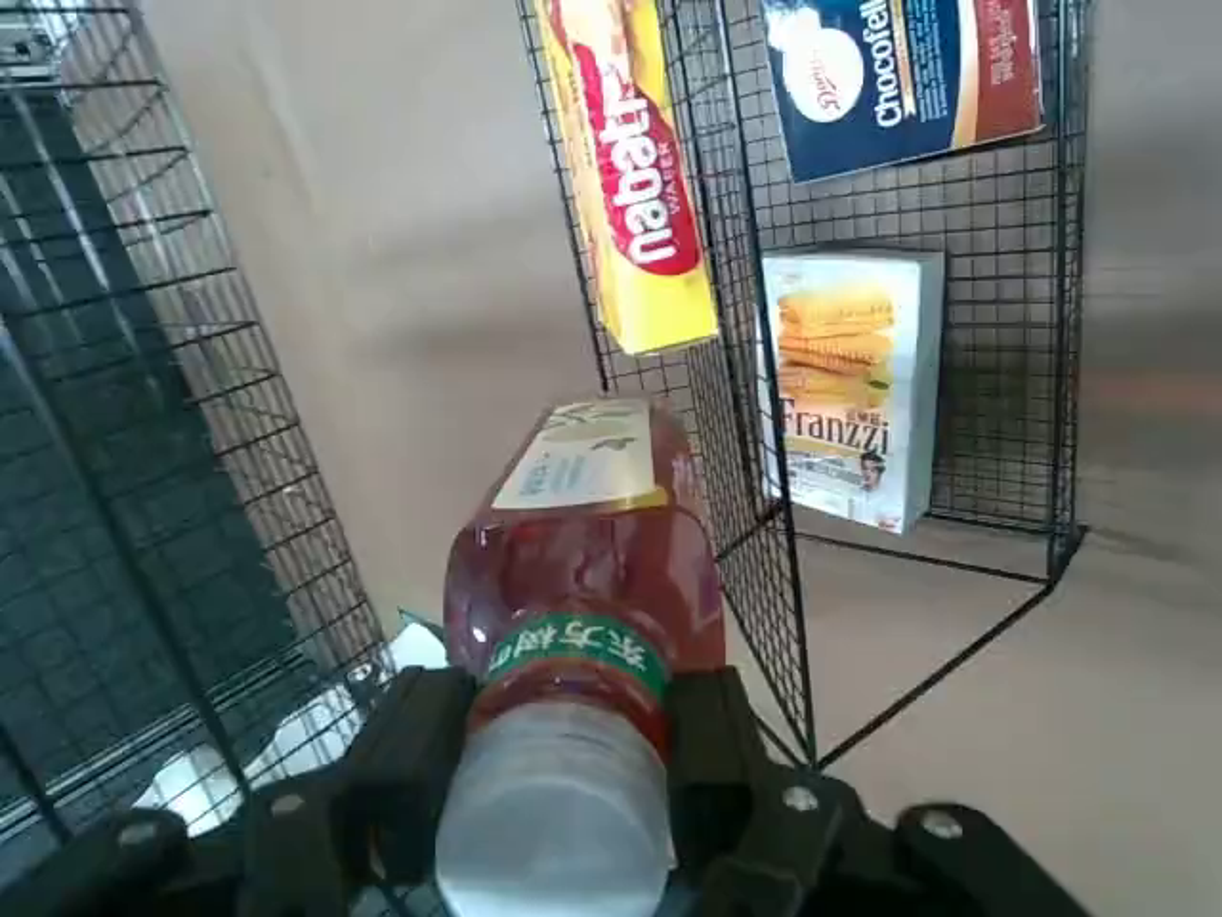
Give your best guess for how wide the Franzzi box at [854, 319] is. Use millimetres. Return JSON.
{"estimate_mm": 87}

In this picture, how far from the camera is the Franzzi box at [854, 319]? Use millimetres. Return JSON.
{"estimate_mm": 400}

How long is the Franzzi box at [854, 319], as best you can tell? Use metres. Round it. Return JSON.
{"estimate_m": 0.16}

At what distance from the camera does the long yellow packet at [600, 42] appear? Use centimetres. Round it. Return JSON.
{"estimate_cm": 24}

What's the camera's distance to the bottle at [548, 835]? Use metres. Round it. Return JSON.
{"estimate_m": 0.11}

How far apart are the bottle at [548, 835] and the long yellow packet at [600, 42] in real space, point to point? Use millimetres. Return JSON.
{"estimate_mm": 233}

